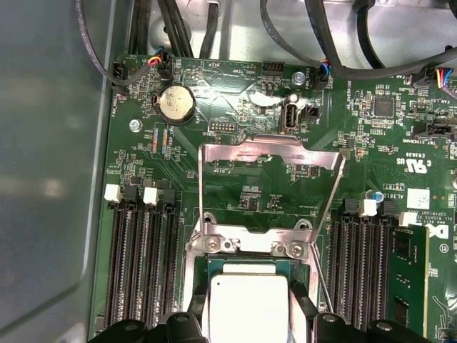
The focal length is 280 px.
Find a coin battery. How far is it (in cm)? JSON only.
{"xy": [176, 103], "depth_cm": 16.3}
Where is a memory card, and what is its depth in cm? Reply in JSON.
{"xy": [408, 279], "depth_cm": 13.9}
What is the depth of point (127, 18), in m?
0.183
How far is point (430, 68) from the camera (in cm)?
15.7
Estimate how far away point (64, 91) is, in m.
0.128
